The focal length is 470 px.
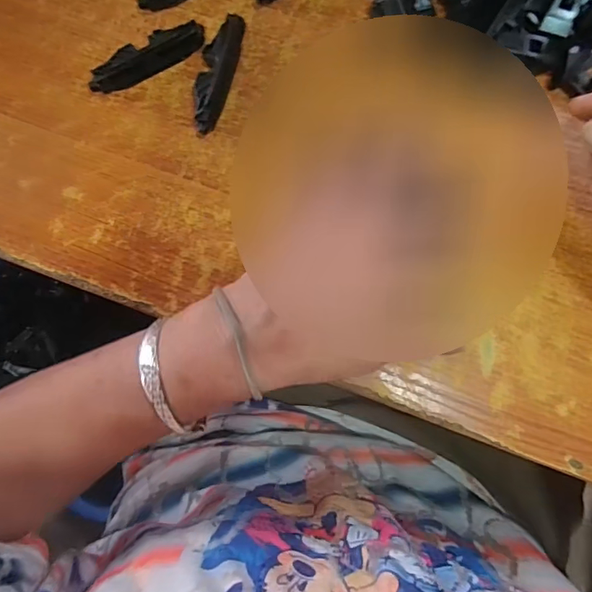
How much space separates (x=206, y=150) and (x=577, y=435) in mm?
289

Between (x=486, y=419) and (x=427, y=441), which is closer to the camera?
(x=486, y=419)

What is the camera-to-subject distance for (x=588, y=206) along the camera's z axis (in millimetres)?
301

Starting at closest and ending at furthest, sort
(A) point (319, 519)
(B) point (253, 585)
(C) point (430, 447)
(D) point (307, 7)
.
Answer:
(B) point (253, 585) < (A) point (319, 519) < (D) point (307, 7) < (C) point (430, 447)

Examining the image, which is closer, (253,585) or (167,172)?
(253,585)

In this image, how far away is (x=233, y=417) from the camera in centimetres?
40.4

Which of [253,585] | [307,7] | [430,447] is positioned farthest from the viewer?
[430,447]

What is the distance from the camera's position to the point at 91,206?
11.67 inches

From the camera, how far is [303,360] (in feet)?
0.767

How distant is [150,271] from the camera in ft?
0.958

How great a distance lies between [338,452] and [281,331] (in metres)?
0.198

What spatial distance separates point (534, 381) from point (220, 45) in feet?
0.948

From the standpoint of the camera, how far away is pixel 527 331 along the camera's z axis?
0.293 meters

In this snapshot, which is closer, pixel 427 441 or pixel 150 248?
pixel 150 248

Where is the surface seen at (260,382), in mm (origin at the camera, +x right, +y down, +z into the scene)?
(-18, 42, 228)

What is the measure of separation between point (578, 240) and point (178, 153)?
0.262 meters

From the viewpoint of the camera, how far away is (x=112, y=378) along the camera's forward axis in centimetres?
23.5

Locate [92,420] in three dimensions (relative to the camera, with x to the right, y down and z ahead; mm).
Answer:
(-100, 61, 227)

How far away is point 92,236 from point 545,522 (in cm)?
44.0

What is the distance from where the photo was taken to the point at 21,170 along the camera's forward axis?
0.986 feet

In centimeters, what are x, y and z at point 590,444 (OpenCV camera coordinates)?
(17.4, 8.7, 28.6)

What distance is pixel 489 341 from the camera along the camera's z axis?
0.292 metres

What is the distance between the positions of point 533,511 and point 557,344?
21.3 centimetres
